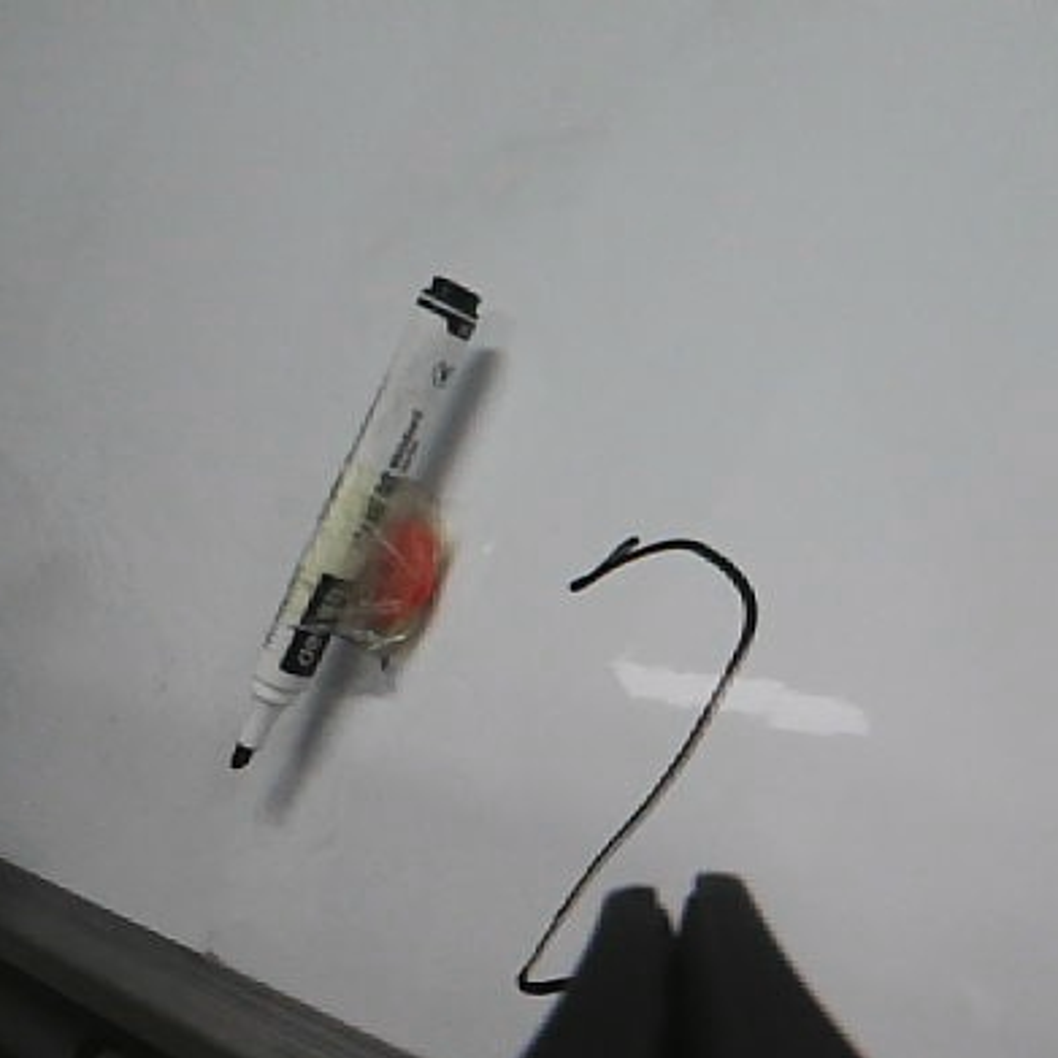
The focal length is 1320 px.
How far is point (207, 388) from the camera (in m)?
0.432
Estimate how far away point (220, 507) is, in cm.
41.5
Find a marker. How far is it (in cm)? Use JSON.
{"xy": [401, 420], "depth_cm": 33.7}
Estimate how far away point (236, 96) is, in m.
0.453
